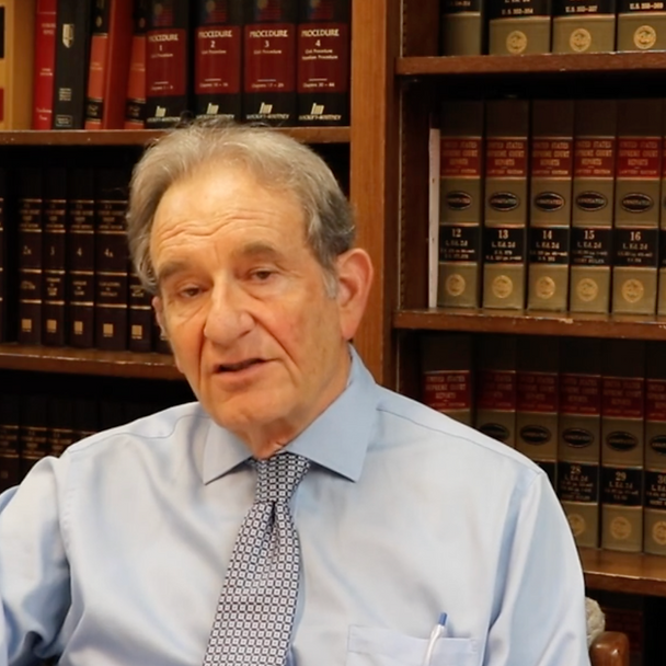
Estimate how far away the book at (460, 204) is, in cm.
215.6
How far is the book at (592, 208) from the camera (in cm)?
208.8
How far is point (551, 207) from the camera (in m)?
2.109
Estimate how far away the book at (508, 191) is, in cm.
213.1
